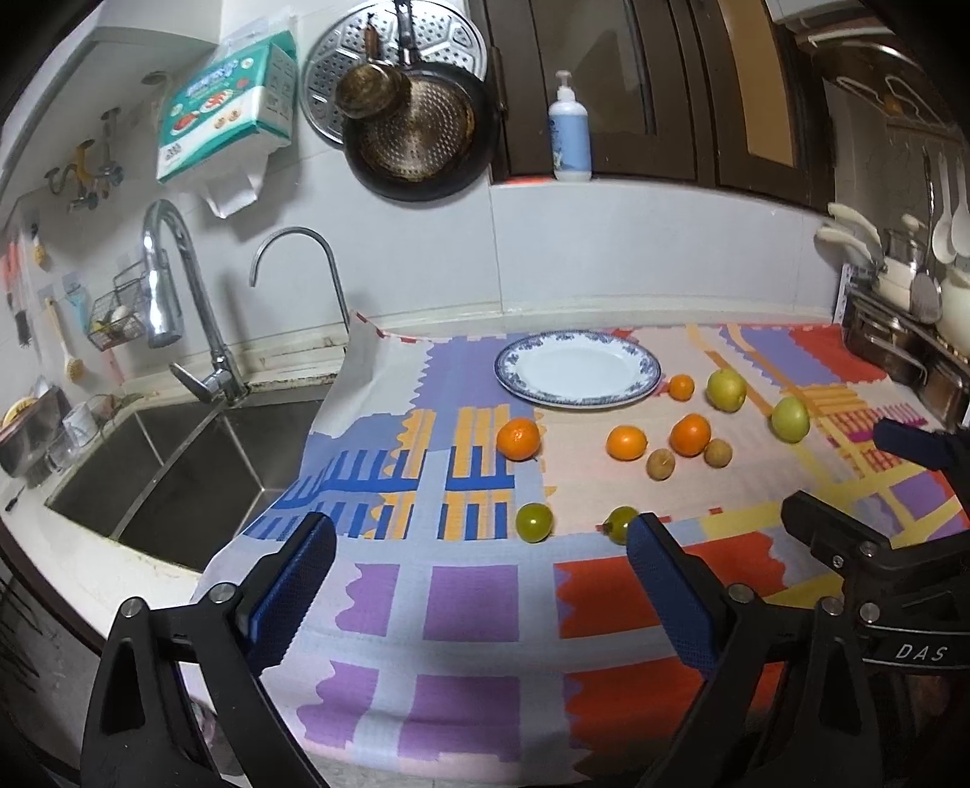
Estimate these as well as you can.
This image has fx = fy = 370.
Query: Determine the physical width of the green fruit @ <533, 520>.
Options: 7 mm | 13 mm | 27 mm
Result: 27 mm
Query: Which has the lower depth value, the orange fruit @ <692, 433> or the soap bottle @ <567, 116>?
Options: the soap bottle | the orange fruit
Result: the orange fruit
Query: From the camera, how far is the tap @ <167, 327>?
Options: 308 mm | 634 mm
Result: 308 mm
